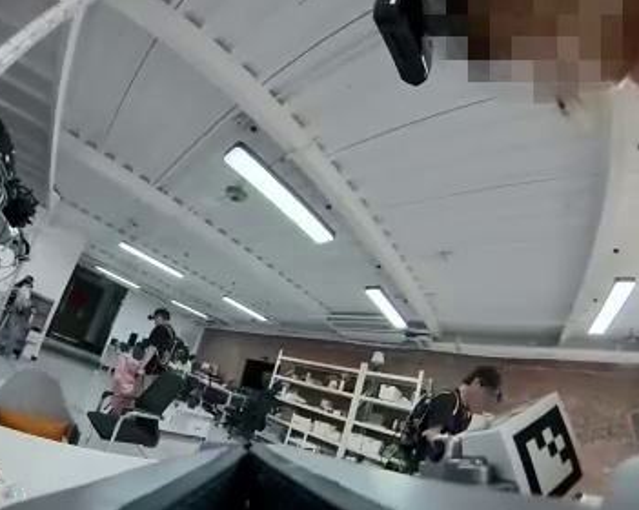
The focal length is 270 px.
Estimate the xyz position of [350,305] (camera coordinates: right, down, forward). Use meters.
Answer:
(0.549, 0.850, 4.796)

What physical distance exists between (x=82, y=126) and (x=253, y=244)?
8.273ft

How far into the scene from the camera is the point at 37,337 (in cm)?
304.1

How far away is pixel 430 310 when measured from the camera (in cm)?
404.5

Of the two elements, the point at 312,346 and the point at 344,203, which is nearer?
the point at 344,203

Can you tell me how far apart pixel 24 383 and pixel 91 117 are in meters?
2.46

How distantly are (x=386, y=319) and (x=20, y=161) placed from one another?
4.89 m

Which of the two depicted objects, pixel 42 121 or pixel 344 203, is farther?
pixel 344 203

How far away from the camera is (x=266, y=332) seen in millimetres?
5382

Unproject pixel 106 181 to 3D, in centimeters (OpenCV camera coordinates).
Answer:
(-259.0, -106.9, 279.9)

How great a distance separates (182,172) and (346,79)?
185.4 centimetres

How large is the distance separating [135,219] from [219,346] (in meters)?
3.38

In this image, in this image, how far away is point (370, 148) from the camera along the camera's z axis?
206.8 cm

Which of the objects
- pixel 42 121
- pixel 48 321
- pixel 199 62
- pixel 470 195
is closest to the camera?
pixel 42 121

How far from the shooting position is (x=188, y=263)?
4467 millimetres

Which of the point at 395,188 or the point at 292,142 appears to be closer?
the point at 292,142

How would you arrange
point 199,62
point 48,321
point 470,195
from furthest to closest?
point 48,321
point 470,195
point 199,62

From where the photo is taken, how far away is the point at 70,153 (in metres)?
2.16

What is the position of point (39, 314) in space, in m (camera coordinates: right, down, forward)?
(-4.946, 0.866, 3.180)

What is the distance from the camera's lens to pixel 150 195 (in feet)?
9.27

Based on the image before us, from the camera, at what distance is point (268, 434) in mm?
4202

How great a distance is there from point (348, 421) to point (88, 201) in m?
5.42

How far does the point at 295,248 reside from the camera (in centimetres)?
359.4
